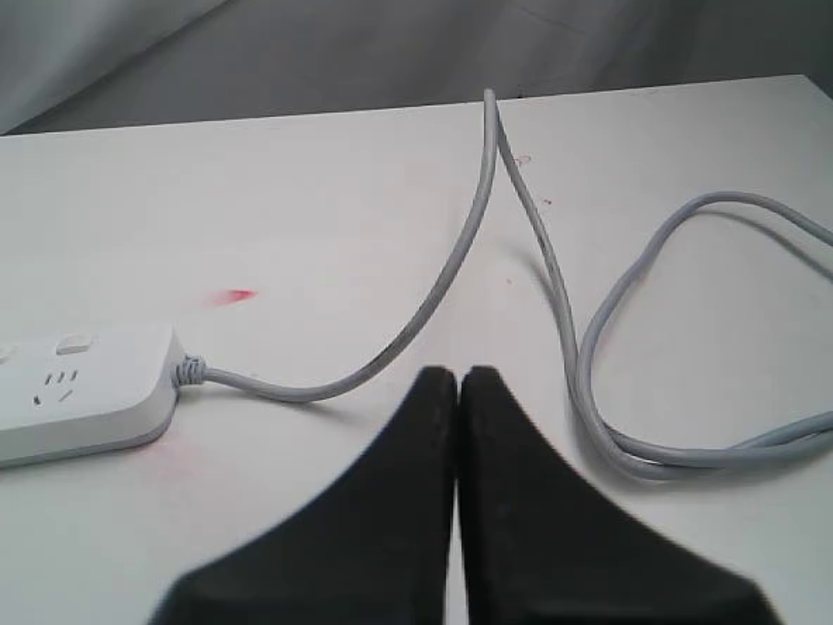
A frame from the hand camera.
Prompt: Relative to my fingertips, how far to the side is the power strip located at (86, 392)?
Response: 17.5 centimeters to the left, approximately.

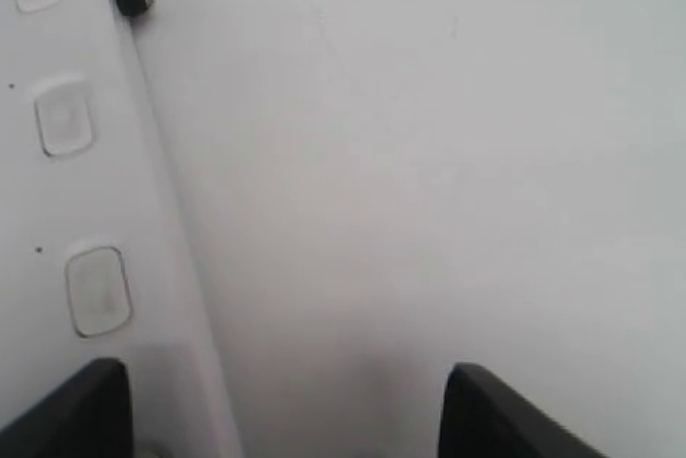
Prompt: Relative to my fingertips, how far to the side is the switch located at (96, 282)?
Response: 3.7 centimeters to the left, approximately.

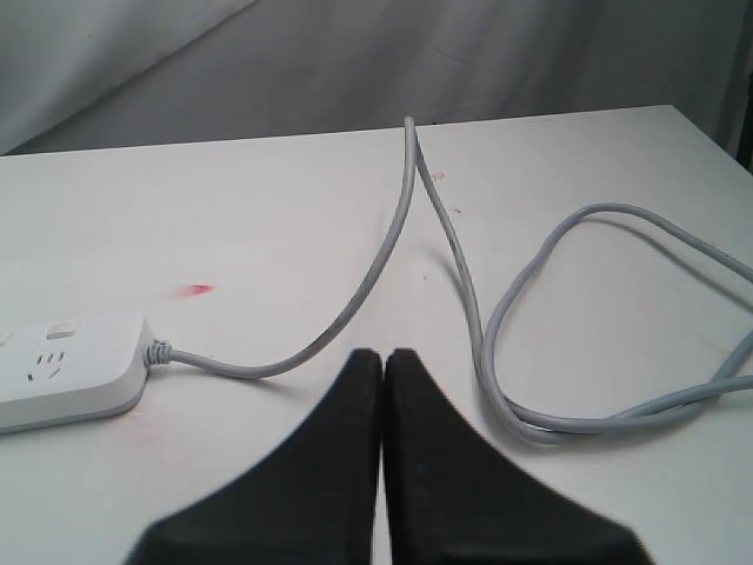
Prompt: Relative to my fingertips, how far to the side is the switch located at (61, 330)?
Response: 19.7 centimeters to the left, approximately.

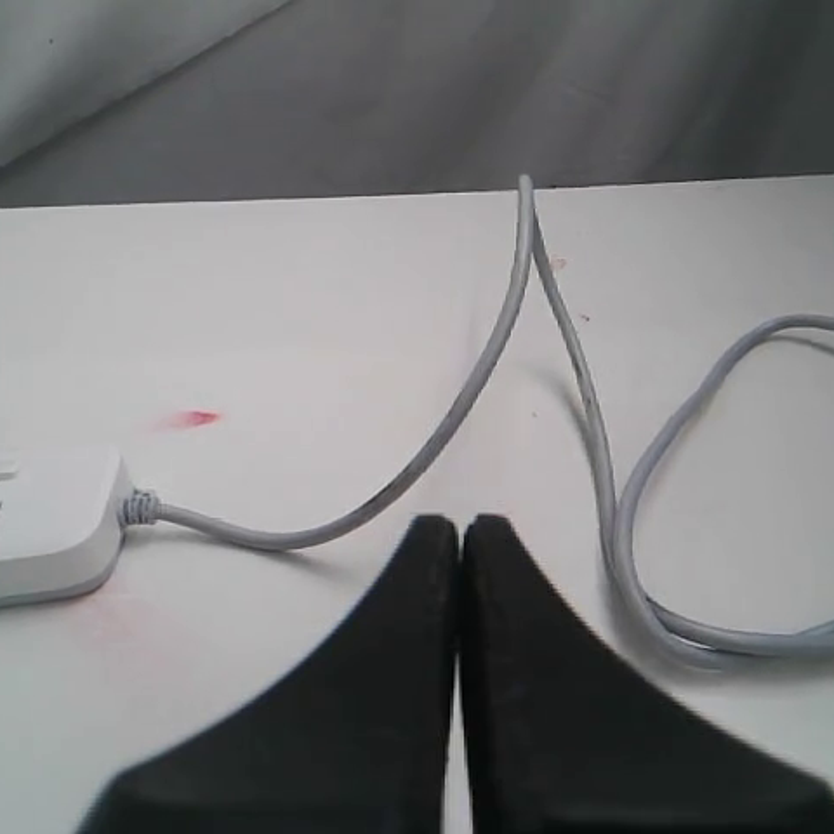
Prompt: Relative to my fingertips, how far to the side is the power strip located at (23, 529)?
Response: 16.7 centimeters to the left, approximately.

